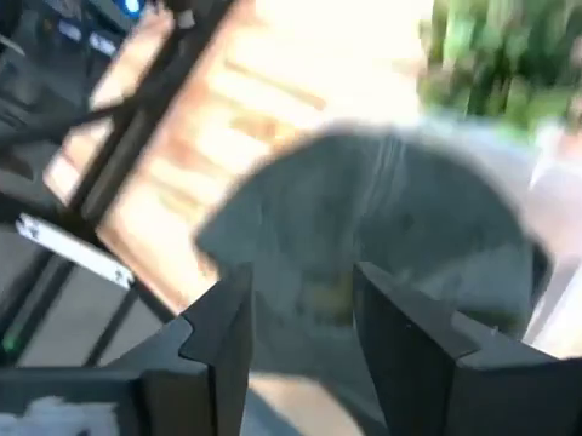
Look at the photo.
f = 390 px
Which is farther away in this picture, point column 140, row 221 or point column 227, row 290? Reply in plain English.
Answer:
Point column 140, row 221 is more distant.
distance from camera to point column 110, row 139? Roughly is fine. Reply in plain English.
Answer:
The camera is 0.59 metres from point column 110, row 139.
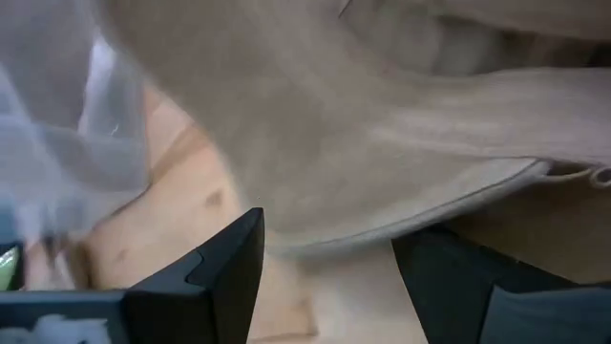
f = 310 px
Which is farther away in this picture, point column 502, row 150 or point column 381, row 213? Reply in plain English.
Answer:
Point column 381, row 213 is more distant.
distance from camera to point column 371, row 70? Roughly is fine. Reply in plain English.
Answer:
The camera is 0.11 metres from point column 371, row 70.
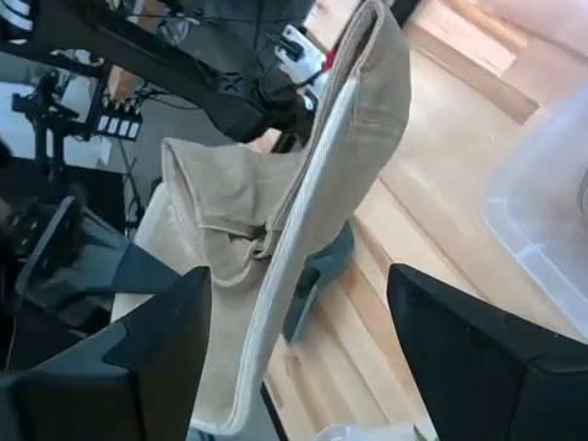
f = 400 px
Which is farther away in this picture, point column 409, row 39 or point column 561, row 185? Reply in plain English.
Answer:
Point column 409, row 39 is more distant.
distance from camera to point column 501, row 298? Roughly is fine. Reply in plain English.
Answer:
The camera is 0.39 metres from point column 501, row 298.
